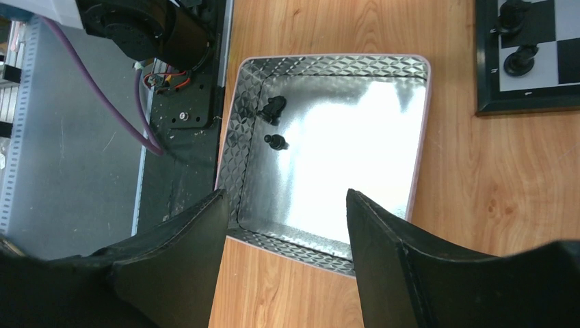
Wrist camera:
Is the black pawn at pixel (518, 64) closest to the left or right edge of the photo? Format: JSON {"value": "right"}
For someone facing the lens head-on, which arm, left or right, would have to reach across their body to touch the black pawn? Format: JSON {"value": "right"}
